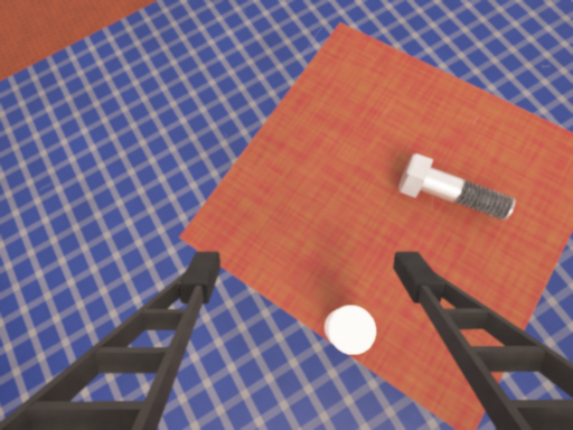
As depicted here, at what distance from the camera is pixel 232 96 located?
33.7 centimetres

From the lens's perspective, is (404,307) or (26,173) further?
(26,173)

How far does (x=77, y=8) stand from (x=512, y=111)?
4.778ft

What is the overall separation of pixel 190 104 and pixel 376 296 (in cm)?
23.6

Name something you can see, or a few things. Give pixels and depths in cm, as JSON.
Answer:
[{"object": "cylinder", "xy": [350, 329], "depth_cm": 21.0}, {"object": "bolt", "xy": [453, 188], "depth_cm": 27.3}]

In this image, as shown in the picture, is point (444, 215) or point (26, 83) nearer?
point (444, 215)

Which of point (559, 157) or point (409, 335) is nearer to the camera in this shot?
point (409, 335)

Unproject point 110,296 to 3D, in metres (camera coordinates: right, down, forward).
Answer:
(-0.141, 0.065, 0.292)

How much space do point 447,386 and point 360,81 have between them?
0.851 feet

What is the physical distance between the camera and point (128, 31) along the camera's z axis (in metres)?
0.367

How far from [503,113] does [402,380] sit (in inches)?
9.33

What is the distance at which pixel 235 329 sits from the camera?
0.913 ft

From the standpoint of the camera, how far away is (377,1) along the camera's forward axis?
357mm

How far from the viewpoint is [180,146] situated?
326 mm

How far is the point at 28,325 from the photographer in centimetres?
28.9

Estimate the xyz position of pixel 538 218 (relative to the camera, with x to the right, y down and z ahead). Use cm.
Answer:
(19.9, 0.3, 28.7)

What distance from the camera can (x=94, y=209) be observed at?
1.030ft

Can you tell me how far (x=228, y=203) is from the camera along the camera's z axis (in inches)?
12.09
